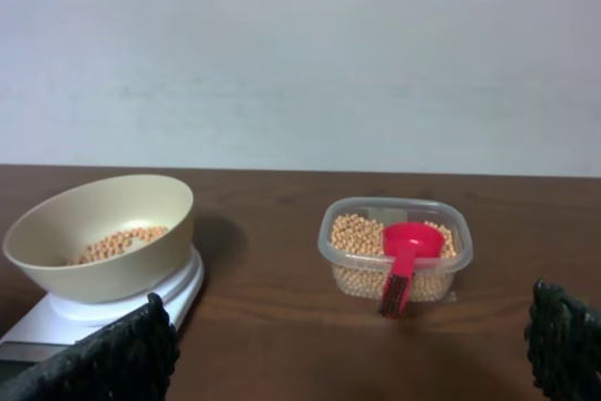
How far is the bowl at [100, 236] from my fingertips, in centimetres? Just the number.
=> 42.7
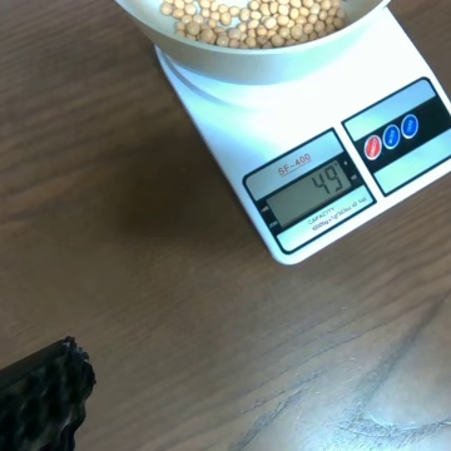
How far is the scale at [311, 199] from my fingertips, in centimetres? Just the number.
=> 16.6
